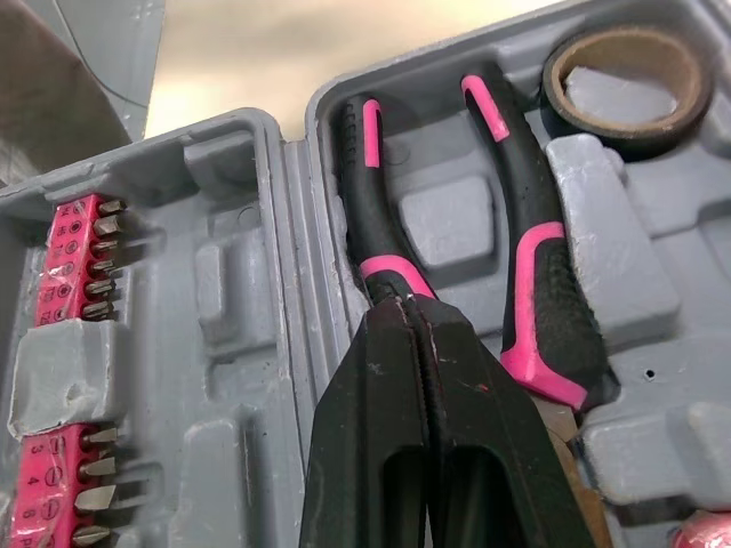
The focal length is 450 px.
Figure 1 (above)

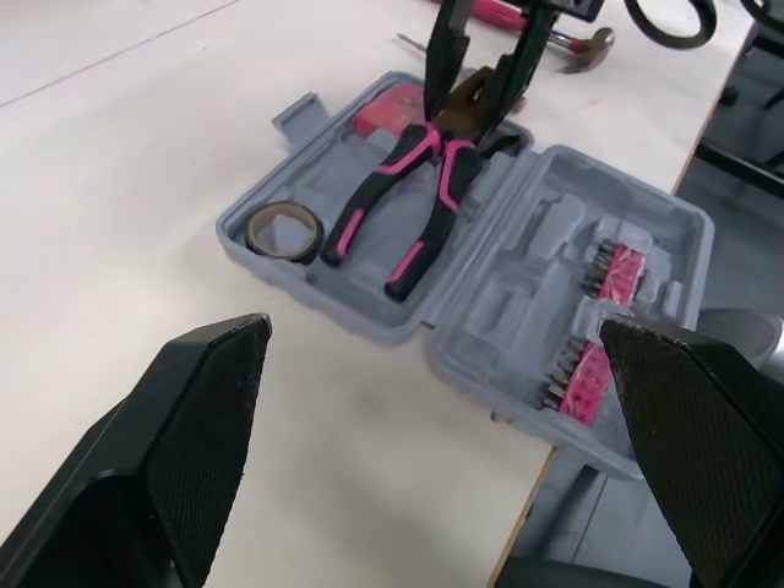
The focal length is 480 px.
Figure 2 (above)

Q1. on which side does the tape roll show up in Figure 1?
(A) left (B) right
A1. B

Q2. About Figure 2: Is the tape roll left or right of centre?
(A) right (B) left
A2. B

